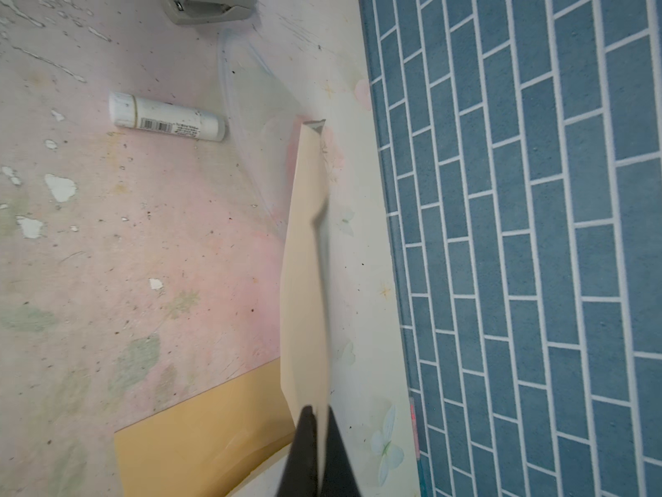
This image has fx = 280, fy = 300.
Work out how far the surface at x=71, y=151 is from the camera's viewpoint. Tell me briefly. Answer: 21.8 centimeters.
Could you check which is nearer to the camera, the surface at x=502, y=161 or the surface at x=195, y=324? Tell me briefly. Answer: the surface at x=195, y=324
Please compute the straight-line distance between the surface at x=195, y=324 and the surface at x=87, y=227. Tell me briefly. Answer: 12.3 centimeters or so.
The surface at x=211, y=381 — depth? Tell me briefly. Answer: 28.1 centimeters or so.
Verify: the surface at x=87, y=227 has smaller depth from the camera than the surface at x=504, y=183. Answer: Yes
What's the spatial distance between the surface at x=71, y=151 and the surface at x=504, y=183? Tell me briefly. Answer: Best guess: 52.2 centimeters.
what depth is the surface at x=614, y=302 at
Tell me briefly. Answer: Roughly 37.1 centimeters.
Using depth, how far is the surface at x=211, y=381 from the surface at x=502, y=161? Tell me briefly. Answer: I get 48.3 centimeters.
